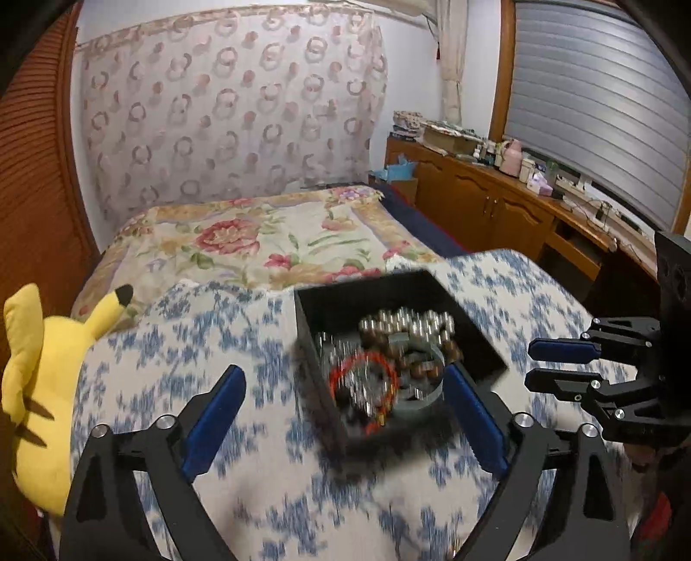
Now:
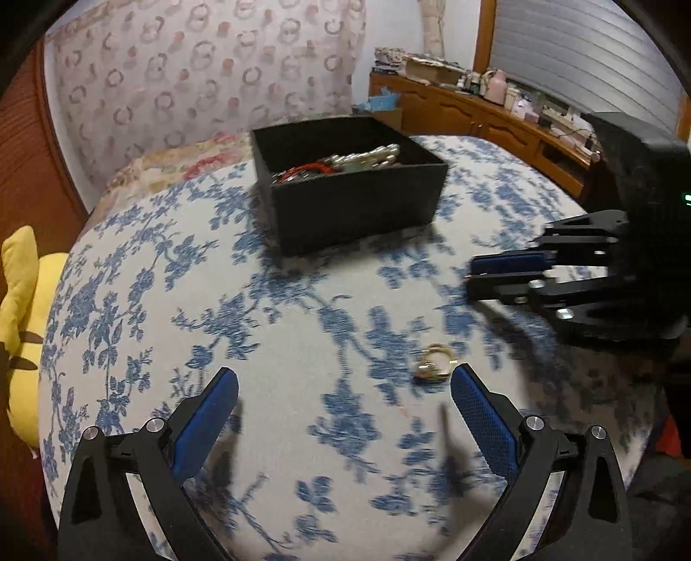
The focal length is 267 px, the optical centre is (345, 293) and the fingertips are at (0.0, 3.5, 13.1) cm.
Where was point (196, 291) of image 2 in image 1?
[253, 486]
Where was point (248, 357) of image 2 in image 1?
[319, 553]
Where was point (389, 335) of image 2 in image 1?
[434, 529]
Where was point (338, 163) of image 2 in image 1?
[391, 337]
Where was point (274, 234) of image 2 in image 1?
[329, 428]
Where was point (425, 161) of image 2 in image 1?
[491, 369]
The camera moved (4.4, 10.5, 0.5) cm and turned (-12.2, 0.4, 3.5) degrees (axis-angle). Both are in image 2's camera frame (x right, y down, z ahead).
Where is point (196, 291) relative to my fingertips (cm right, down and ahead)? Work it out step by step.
Match in image 1: (253, 486)
Lens distortion: too large to triangulate
Depth by eye ≈ 15.9 cm
Right of the camera ≈ -10.0 cm
Down from the camera ≈ -0.2 cm
From the fingertips = (right, down, depth) − fingertips = (-10.0, -0.2, 15.9) − (0.0, 3.5, 13.1) = (-10.0, -3.7, 2.8) cm
Between the fingers? no
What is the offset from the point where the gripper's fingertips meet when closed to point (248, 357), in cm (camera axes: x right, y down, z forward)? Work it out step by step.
Match in image 1: (319, 553)
Lens distortion: too large to triangulate
Depth by eye ≈ 13.4 cm
Right of the camera ≈ -5.2 cm
Down from the camera ≈ 3.5 cm
From the fingertips = (right, down, depth) − fingertips = (-5.2, 3.5, 13.4) − (0.0, 3.5, 13.1) = (-5.2, 0.0, 0.3) cm
Between the fingers? no
